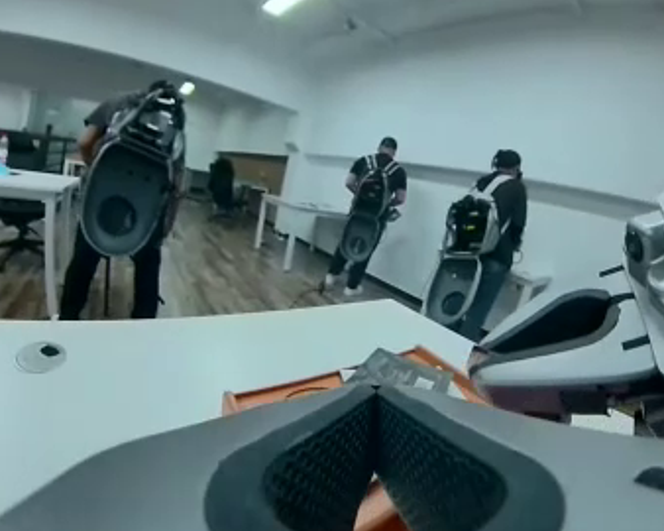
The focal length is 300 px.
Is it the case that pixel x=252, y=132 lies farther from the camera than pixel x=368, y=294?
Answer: yes
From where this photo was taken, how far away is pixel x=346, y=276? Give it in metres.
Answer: 3.03 m
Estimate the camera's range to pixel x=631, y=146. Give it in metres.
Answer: 1.38 m
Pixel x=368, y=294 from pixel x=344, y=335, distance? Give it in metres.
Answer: 2.52 m
